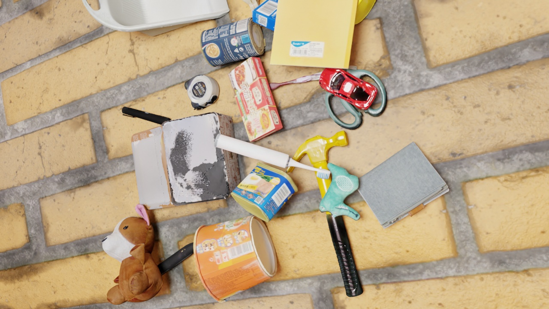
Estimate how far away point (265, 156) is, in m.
0.71
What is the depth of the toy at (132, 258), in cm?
84.6
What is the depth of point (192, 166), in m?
0.78
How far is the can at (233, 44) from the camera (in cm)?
79.0
